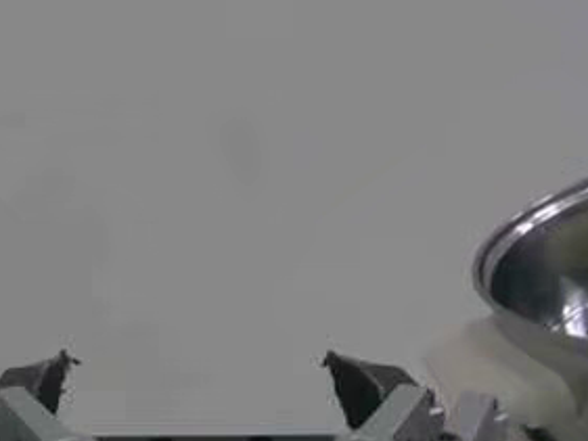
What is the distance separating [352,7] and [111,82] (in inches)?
8.29

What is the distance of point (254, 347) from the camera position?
0.639 m

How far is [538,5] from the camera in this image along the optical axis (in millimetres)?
612

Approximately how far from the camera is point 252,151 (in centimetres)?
60.0

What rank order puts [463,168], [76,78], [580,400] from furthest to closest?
[463,168] → [76,78] → [580,400]

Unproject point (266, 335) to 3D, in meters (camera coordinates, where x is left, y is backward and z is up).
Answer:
(0.027, -0.638, -0.105)

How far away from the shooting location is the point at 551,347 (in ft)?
1.035

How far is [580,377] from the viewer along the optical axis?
12.05 inches

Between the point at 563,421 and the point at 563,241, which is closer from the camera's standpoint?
the point at 563,421

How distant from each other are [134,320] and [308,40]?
0.947ft

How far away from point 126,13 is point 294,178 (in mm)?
201

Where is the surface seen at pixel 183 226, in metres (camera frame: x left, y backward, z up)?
(0.099, -0.603, -0.005)

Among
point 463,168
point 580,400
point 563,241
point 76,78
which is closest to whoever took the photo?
point 580,400

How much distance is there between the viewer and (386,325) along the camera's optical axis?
0.656 meters

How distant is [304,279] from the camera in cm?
63.3

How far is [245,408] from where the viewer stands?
651 millimetres

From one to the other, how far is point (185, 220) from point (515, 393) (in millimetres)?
342

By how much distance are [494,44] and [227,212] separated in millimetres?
265

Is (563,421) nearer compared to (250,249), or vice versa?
(563,421)

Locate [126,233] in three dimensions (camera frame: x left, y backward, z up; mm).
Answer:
(148, -595, -11)

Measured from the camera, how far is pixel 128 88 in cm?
57.0

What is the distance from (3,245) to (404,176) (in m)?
0.359

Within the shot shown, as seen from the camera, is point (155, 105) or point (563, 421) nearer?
point (563, 421)
